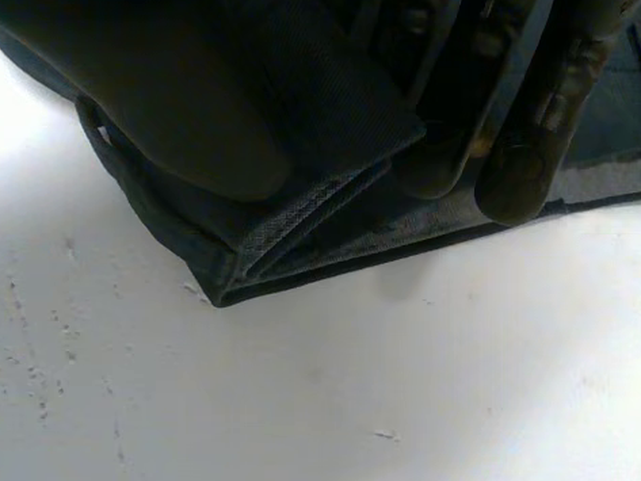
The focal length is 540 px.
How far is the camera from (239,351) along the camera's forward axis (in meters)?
0.14

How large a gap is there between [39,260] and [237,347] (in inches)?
2.12

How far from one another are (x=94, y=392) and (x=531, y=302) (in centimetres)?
13.0

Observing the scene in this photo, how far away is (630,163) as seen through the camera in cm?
19.9

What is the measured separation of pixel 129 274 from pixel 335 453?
72 millimetres

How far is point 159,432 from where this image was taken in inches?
5.34

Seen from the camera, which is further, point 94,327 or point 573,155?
point 573,155

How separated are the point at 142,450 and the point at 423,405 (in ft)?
0.25

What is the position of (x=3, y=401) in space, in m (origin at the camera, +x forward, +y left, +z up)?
(0.129, 0.073, -0.037)

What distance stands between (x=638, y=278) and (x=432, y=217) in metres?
0.09

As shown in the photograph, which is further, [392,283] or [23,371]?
[392,283]

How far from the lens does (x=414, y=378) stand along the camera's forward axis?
0.15 metres

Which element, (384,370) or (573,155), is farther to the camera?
(573,155)

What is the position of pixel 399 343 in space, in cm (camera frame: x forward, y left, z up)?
(15.6, -2.3, -3.0)

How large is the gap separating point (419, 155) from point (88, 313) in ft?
0.30

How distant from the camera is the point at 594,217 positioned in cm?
18.9

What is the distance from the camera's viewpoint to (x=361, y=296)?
0.513 feet

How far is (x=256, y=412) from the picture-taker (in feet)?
0.47

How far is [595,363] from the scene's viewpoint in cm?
17.4

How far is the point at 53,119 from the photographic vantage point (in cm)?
14.3

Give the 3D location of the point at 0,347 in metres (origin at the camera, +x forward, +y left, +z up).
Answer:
(0.131, 0.075, -0.025)
